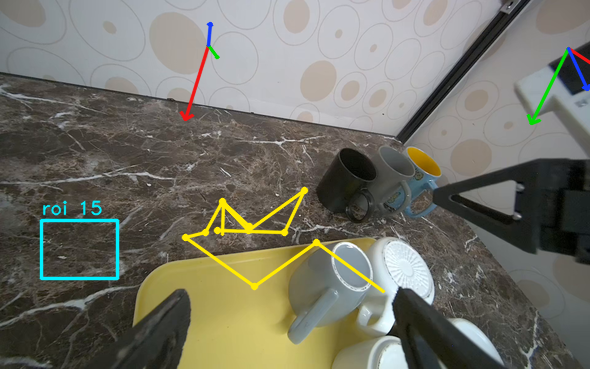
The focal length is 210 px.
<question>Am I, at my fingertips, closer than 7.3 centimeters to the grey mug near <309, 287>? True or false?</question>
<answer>false</answer>
